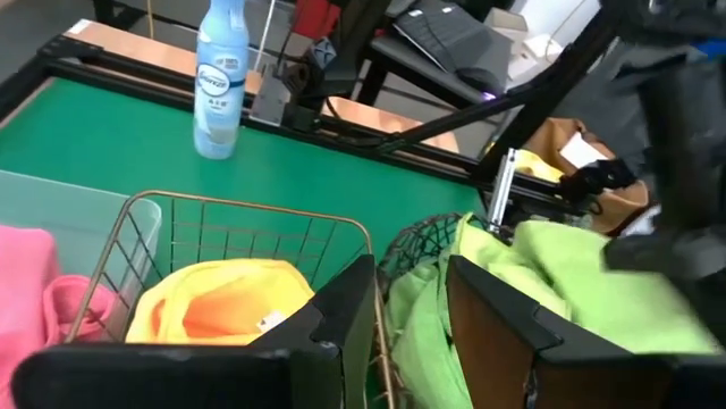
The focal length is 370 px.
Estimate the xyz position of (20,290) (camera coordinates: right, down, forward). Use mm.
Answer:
(-257, 61, 271)

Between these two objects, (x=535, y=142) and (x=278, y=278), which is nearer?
(x=278, y=278)

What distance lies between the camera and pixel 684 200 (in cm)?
23.2

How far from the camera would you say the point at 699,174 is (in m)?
0.23

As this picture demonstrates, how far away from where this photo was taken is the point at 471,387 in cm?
8.2

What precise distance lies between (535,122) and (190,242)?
55.6cm

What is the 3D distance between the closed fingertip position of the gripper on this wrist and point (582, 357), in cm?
6.4

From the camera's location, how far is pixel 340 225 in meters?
0.54

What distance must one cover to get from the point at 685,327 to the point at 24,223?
0.63 meters

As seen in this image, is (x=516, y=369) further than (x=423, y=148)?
No

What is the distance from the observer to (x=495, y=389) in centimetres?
7.0

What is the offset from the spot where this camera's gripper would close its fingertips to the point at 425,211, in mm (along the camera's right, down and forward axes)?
(92, -13, 522)

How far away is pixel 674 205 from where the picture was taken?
23.8 centimetres

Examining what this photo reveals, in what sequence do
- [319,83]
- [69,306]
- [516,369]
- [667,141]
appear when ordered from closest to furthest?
[516,369] < [667,141] < [69,306] < [319,83]

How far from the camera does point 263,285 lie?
29.4 cm

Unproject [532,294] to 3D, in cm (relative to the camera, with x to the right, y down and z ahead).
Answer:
(15.3, 8.0, 33.7)

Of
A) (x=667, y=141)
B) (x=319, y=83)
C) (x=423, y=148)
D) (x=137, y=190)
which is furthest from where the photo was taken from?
(x=423, y=148)

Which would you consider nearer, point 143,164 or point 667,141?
point 667,141

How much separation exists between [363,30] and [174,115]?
0.31 m

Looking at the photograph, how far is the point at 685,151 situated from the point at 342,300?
0.880 ft

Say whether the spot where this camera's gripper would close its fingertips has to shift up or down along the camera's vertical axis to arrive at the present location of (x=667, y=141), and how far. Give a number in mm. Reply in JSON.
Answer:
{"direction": "up", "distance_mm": 63}

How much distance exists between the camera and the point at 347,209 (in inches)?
22.29

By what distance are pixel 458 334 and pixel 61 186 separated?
16.05 inches

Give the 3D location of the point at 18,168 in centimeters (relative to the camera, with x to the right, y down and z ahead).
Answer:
(-39.9, -4.5, 41.7)

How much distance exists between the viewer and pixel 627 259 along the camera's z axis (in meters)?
0.23

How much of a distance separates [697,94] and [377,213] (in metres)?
0.41

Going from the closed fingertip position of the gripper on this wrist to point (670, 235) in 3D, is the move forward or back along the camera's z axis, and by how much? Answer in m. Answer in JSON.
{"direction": "forward", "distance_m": 0.108}
